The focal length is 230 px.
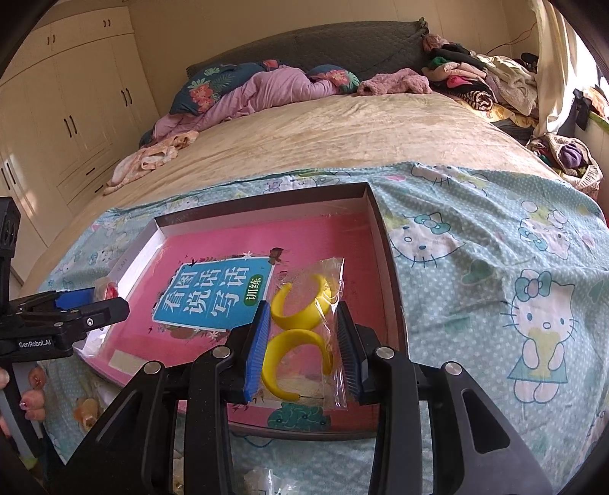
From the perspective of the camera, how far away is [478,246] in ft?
0.567

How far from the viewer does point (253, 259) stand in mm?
227

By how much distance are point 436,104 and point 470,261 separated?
918 millimetres

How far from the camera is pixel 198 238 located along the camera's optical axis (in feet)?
0.927

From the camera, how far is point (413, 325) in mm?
145

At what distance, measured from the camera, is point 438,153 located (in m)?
0.351

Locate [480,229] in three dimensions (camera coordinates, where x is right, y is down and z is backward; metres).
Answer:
(0.178, -0.021, -0.185)

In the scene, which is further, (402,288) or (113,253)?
(113,253)

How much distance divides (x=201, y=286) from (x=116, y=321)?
9.6 cm

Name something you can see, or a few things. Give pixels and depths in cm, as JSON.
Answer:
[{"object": "Hello Kitty sheet", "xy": [495, 267], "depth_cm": 14.4}]

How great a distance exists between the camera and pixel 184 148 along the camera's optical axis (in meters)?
0.928

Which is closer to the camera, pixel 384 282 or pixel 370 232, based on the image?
pixel 384 282

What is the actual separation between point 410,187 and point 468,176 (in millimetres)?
110

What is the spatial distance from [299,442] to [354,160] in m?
0.391

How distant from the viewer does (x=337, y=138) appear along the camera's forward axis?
1.584 feet

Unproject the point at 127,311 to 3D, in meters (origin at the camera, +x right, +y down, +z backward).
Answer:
(-0.131, 0.046, -0.134)

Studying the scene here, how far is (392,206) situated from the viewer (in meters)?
0.251

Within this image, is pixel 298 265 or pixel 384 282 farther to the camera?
pixel 298 265
